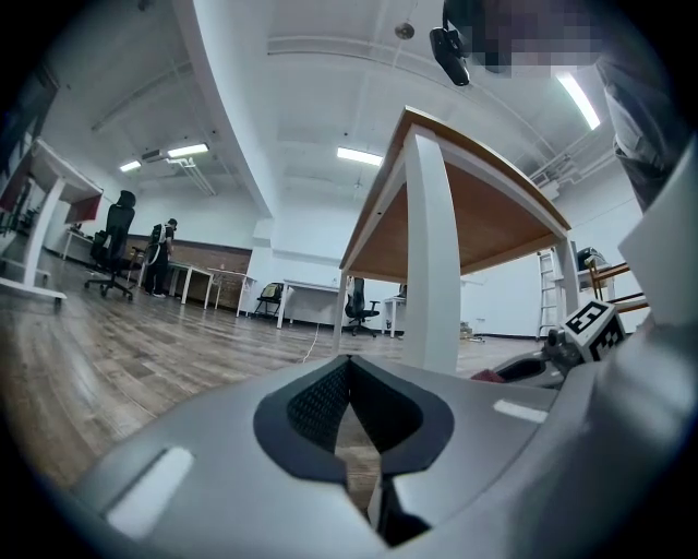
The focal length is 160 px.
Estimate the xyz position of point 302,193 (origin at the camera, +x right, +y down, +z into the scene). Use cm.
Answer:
(-103.2, -191.8, 350.5)

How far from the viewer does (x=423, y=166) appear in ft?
0.659

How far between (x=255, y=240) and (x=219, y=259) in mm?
1003

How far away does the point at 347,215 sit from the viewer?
3.565 m

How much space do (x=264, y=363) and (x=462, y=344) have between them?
281.0 cm

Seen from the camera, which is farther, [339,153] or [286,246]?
[286,246]

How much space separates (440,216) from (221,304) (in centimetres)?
395.1

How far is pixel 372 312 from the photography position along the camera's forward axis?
2816 mm

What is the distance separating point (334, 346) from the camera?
114.6cm

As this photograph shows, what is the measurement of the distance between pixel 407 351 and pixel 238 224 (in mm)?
4138

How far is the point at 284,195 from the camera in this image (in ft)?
11.261

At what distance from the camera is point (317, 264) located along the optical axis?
3.372 meters

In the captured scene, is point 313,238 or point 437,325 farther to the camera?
point 313,238

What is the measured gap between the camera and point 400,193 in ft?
1.365

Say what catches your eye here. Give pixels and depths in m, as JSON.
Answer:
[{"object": "leg", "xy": [432, 261], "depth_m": 0.169}]

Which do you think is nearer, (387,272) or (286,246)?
(387,272)

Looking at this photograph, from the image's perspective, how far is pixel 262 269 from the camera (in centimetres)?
308.3

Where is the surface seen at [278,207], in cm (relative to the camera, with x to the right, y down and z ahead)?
(-150.8, -151.3, 331.6)
